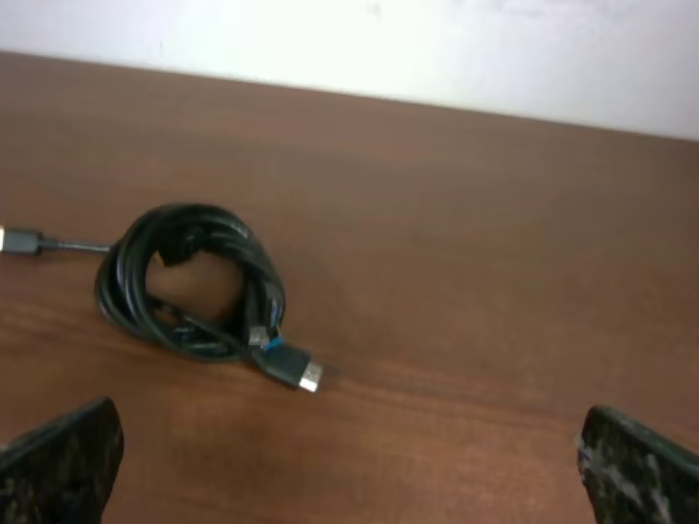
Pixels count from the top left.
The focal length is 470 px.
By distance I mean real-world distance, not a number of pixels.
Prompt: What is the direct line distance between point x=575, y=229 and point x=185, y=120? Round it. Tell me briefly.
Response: As the crow flies, point x=575, y=229 to point x=185, y=120 is 41 cm.

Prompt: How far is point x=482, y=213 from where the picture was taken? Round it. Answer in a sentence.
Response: From the viewpoint of this photo, point x=482, y=213 is 41 cm away.

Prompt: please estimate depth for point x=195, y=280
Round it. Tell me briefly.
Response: In camera coordinates, point x=195, y=280 has a depth of 33 cm.

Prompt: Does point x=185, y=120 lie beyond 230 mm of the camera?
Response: yes

